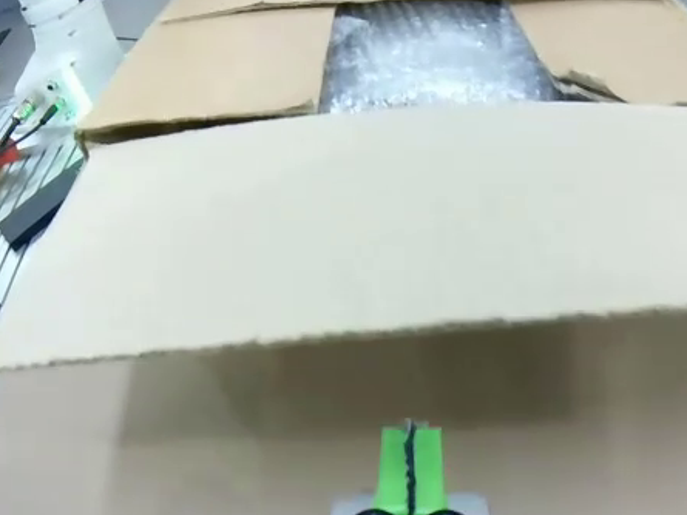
Seen from the camera, pixel (105,292) lies at a depth of 164 millimeters.
From where the picture was taken, pixel (281,76) is about 262 millimeters away.
In this photo, of pixel (93,193) and pixel (513,264), the more distant one is pixel (93,193).
A string stretched from pixel (105,292) to pixel (176,198) would measure 49 millimeters.
Of pixel (189,440) and pixel (176,198), nearest the camera position is pixel (176,198).
The image puts pixel (428,350) at a depth of 266 millimeters.
